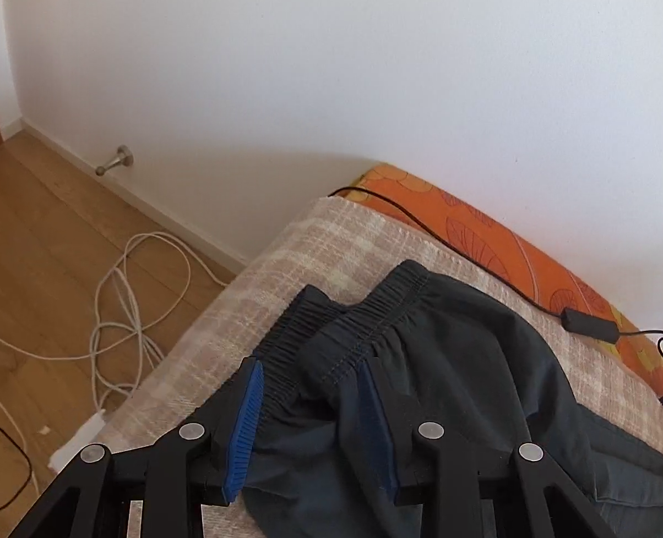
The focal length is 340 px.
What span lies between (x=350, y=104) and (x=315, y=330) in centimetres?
24.5

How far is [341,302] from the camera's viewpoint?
0.658 ft

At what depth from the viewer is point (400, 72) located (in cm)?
26.9

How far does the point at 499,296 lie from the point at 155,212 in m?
0.645

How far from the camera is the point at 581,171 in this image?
0.238 meters

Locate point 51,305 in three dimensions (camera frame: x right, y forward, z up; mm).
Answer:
(-524, 471, -66)

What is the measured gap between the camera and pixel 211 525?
0.363 ft

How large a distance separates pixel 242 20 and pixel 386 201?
262 mm

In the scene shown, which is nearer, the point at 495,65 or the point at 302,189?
the point at 495,65

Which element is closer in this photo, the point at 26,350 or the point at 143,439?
the point at 143,439

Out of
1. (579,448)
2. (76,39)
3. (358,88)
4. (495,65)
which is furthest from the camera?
(76,39)

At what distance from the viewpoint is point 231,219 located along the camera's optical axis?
53.5 cm

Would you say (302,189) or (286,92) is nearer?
(286,92)

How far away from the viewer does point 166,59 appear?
36.6 cm

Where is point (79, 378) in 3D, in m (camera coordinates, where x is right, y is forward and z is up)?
(-0.410, 0.417, -0.177)

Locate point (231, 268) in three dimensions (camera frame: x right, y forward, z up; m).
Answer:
(-0.187, 0.611, 0.002)

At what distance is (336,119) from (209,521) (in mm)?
356

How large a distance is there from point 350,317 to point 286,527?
113mm

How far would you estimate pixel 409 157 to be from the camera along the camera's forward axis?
0.325 m

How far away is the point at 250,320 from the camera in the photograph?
0.600ft

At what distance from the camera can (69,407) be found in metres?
0.383

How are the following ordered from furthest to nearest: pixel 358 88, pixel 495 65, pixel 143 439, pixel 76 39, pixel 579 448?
pixel 76 39
pixel 358 88
pixel 495 65
pixel 579 448
pixel 143 439

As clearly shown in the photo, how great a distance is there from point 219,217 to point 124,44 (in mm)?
350
